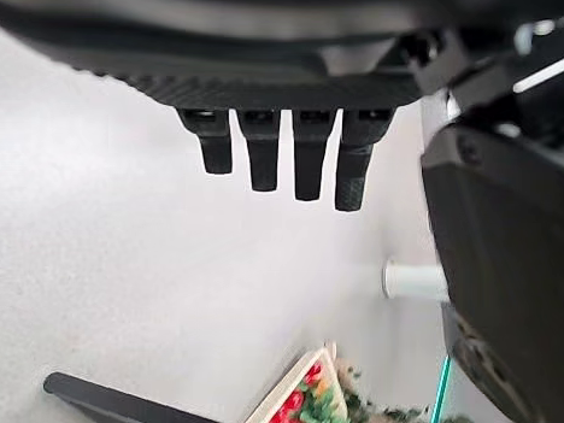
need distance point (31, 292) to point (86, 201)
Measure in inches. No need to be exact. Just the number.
7

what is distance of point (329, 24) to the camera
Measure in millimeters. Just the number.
49

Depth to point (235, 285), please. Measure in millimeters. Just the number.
1062

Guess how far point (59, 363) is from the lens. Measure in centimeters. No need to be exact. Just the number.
63

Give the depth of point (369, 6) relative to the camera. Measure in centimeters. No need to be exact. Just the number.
5

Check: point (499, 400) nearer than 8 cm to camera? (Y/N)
N

